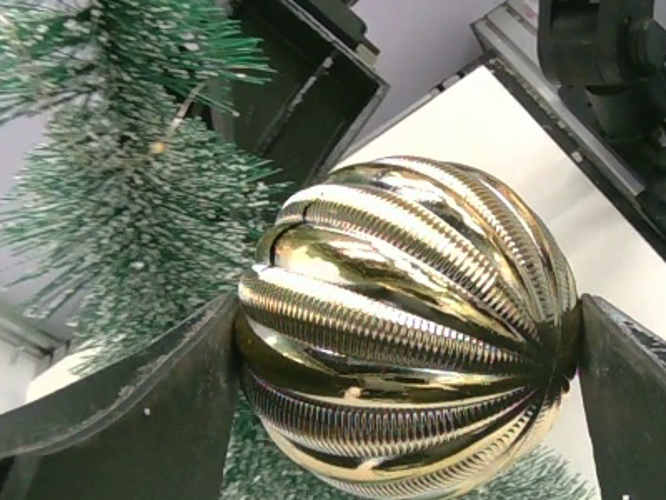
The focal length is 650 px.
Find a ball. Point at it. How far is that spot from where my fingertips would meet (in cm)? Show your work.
Where the fingertips would meet: at (413, 310), depth ≈ 14.9 cm
Ball: at (410, 319), depth ≈ 12.1 cm
Ahead = object depth - fingertip depth = 12.1 - 14.9 = -2.8 cm
Right of the fingertips ≈ 0.0 cm
Down from the fingertips ≈ -0.2 cm
Distance = sqrt(ahead^2 + right^2 + down^2) = sqrt((-2.8)^2 + 0.0^2 + (-0.2)^2) = 2.8 cm
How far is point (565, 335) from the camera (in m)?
0.134
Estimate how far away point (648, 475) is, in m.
0.101
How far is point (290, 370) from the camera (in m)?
0.125
